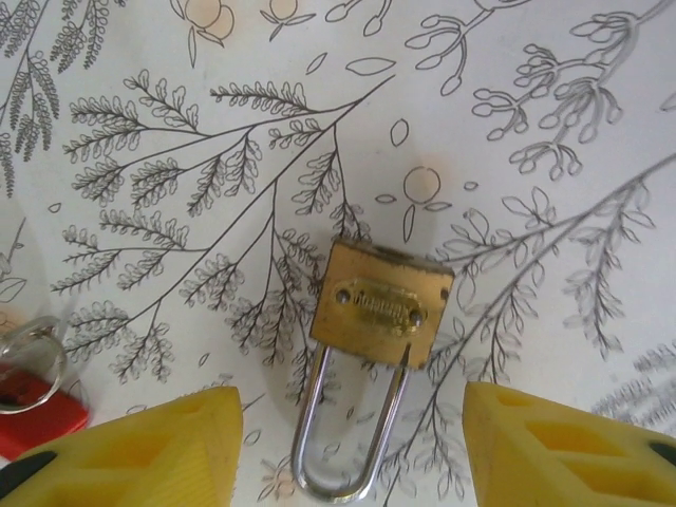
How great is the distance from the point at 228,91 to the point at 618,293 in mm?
109

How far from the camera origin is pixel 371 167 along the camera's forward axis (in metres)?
0.102

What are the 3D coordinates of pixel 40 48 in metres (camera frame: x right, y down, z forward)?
(-0.080, -0.055, 0.109)

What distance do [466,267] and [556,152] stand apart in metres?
0.034

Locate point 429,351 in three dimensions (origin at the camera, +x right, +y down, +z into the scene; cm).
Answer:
(2.1, 2.3, 9.8)

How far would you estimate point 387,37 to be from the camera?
0.097 meters

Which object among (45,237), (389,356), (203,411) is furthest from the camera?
(45,237)

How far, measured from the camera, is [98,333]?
12.1 centimetres

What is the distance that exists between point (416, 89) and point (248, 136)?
4.3 cm

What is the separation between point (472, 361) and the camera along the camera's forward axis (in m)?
0.108

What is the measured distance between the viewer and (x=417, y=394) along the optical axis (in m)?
0.111

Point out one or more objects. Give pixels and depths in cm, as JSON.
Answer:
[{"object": "key", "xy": [37, 417], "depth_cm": 11.4}, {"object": "desk", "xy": [549, 95], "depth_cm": 9.4}, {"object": "padlock", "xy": [382, 304], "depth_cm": 9.6}]

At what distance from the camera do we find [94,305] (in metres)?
0.120

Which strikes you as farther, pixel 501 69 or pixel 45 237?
pixel 45 237

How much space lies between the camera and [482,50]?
0.310 feet

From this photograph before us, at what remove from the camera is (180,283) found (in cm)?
11.5

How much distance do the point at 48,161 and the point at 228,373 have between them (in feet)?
0.257

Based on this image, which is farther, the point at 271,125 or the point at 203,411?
the point at 271,125
